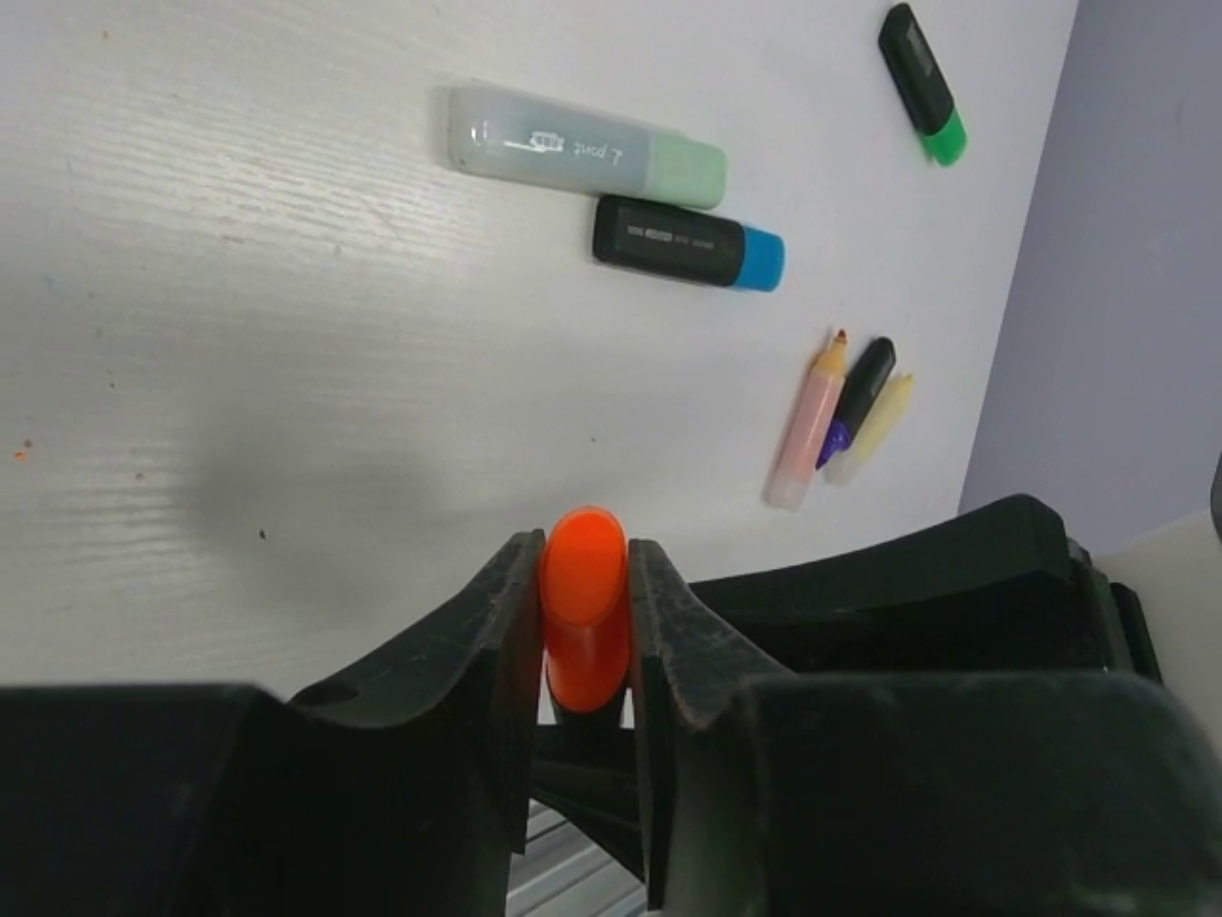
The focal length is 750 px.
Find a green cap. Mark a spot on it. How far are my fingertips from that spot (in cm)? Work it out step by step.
Where the fingertips would meet: pixel (586, 550), depth: about 14.9 cm
Green cap: pixel (684, 167), depth: about 27.0 cm
Forward = object depth - fingertip depth = 27.0 - 14.9 = 12.1 cm
Right of the fingertips: about 3.1 cm
Down from the fingertips: about -12.6 cm
Distance = sqrt(forward^2 + right^2 + down^2) = sqrt(12.1^2 + 3.1^2 + (-12.6)^2) = 17.7 cm
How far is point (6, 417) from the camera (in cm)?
15.9
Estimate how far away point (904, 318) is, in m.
0.476
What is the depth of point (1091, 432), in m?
0.636
